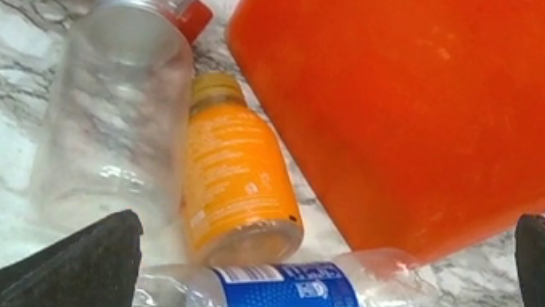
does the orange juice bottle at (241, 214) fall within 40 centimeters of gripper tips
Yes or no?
yes
